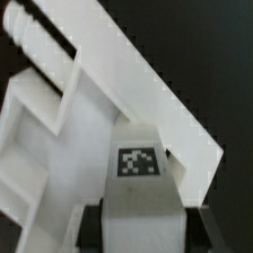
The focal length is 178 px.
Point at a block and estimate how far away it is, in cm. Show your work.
Pixel: (138, 178)
Opposite edges: (106, 187), (175, 187)
Size in the image = 175 - 106 = 69 px
True size ≈ 2.8 cm
Distance = focal length · true size / size in the image = 178 · 2.8 / 69 = 7.2 cm
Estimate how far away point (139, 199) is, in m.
0.069
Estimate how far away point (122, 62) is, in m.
0.116
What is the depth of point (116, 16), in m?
0.138
